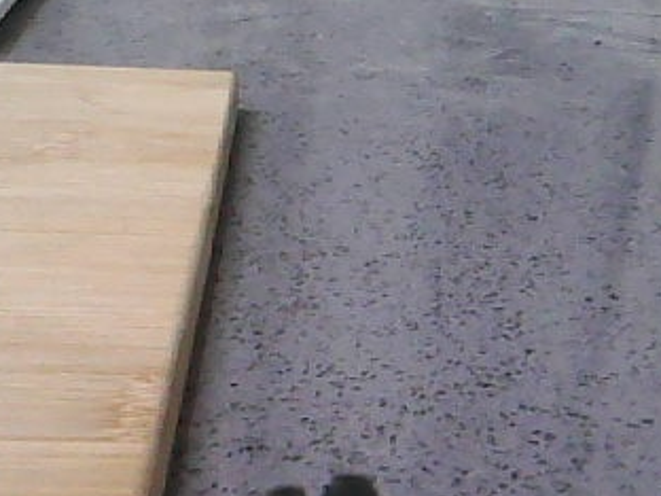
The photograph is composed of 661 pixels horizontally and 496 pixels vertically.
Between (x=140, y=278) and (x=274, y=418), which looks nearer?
(x=274, y=418)

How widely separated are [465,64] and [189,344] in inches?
10.01

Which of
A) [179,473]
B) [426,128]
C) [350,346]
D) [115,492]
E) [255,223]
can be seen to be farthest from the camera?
[426,128]

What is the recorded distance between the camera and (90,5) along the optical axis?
20.65 inches

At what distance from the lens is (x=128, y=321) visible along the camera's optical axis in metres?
0.245

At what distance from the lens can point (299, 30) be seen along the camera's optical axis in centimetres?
50.1

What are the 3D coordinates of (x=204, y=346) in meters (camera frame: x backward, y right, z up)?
(-0.266, -0.032, -0.025)

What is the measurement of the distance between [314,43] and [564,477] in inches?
11.87

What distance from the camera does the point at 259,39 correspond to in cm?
49.0

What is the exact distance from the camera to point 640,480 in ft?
0.748

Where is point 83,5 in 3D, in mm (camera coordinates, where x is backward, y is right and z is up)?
(-524, -123, 121)

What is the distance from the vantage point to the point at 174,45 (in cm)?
47.6

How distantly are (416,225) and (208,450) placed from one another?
124 mm

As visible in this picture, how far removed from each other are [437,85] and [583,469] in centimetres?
24.0

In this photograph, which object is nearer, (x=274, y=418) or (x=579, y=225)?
(x=274, y=418)

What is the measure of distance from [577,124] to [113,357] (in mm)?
238

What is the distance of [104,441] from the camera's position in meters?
0.206

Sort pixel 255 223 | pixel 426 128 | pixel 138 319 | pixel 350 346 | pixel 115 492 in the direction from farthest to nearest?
1. pixel 426 128
2. pixel 255 223
3. pixel 350 346
4. pixel 138 319
5. pixel 115 492

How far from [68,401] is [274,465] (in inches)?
1.83

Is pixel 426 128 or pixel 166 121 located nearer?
pixel 166 121

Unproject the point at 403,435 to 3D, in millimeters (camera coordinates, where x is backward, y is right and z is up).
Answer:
(-238, 17, -43)

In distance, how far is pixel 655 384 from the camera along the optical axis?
0.259 m

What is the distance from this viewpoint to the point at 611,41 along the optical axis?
1.641 feet
